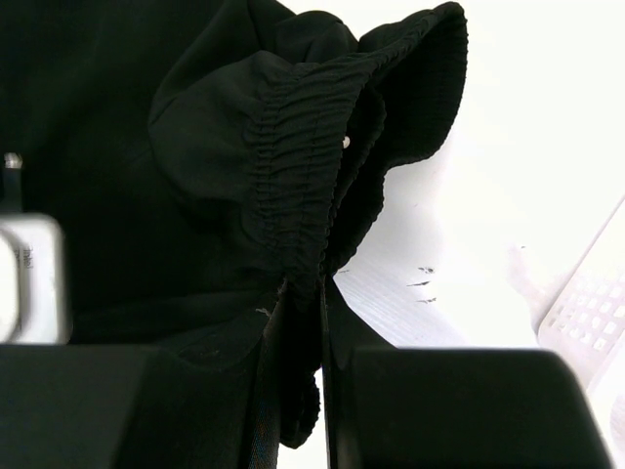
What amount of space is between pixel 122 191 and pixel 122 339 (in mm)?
80

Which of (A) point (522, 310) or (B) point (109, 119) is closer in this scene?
(B) point (109, 119)

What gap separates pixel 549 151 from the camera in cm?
27.1

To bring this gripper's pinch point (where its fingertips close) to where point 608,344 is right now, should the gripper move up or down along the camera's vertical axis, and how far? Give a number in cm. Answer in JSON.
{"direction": "down", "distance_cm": 4.2}

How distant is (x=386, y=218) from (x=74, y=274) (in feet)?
0.633

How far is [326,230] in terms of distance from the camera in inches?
4.93

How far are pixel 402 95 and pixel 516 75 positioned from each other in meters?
0.136

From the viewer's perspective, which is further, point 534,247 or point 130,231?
point 534,247

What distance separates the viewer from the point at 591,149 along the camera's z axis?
27.3 cm

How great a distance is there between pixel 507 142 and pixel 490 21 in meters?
0.082

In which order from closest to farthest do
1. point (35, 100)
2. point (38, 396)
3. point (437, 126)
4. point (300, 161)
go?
1. point (38, 396)
2. point (300, 161)
3. point (437, 126)
4. point (35, 100)

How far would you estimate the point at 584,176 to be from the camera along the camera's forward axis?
0.903ft

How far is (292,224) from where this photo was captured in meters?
0.128

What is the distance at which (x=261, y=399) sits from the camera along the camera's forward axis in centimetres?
7.6

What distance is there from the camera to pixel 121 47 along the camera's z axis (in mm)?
209

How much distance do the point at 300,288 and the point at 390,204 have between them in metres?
0.153

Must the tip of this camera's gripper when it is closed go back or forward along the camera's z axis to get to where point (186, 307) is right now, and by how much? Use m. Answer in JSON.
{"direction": "forward", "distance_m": 0.050}

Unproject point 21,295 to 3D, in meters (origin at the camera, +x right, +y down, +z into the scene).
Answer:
(-0.081, 0.017, 0.103)

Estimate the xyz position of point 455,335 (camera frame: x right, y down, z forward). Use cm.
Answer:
(9.9, 7.6, 28.1)

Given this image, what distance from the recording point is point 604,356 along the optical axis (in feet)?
0.667

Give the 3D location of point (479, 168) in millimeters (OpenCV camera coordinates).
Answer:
(111, -44, 268)

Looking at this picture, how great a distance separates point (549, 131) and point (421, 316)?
160 millimetres

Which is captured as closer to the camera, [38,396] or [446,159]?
[38,396]

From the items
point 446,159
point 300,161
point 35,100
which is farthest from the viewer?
point 446,159

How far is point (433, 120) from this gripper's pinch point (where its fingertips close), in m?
0.098

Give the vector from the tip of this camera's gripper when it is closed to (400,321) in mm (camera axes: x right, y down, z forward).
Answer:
(63, 46, 127)

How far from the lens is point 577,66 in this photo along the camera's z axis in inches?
10.46
